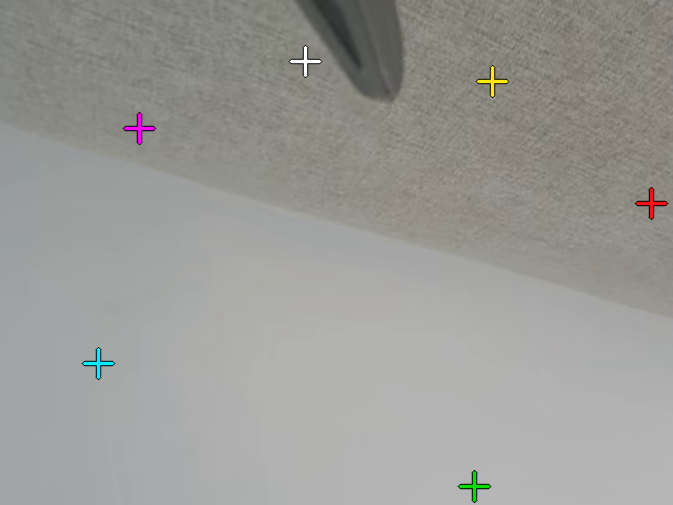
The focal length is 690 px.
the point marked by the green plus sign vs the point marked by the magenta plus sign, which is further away the point marked by the green plus sign
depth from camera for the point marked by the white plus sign 0.227m
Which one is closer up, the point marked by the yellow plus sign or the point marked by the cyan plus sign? the point marked by the yellow plus sign
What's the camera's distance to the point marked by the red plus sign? 0.250m
